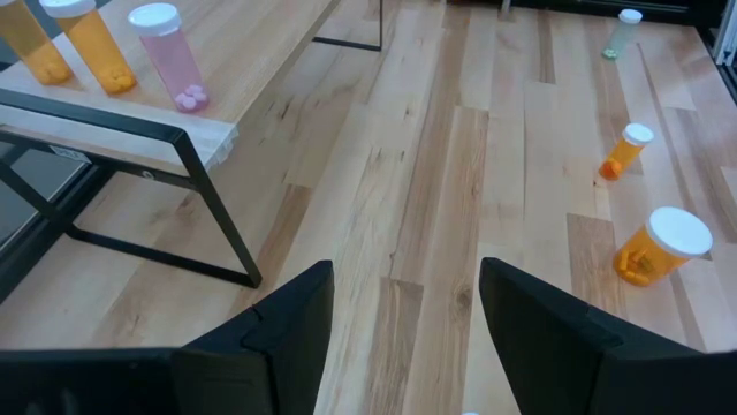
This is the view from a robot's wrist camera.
On a mirror-reversed display of this view, which side of the orange medicine bottle at <638, 136> would the small pink bottle at <154, 19> show up on, right or left? Answer in JSON. -> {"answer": "right"}
If I put my fingers on the right side of the small pink bottle at <154, 19>, from the camera's view, are they between the small pink bottle at <154, 19> and the white cap at <679, 232>? Answer in JSON. -> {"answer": "yes"}
Would telling the robot to swing its gripper rightward in the camera frame send it away from it or toward it, with respect to the white cap at <679, 232>? Answer in JSON. -> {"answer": "toward it"}
If the camera faces along -z, as in OpenGL, which would have the smaller z coordinate, the small pink bottle at <154, 19> or the orange medicine bottle at <638, 136>? Answer in JSON. -> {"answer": "the orange medicine bottle"}
